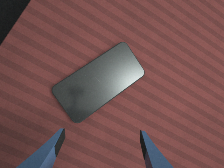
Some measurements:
Measured from the camera, pixel column 217, row 154 is 333mm away.
The range from the camera to the phone near column 98, row 82 is 278mm.
Pixel column 159, row 17 lies at roughly 319mm from the camera.
Pixel column 87, row 104 sits 273mm from the camera.
The distance between the lens and pixel column 31, row 59 is 265mm.
Looking at pixel column 188, row 73 and pixel column 100, row 64, what sits nearer the lens is pixel column 100, row 64.
Relative to the camera, pixel column 55, row 85 sits at a depth of 264mm.
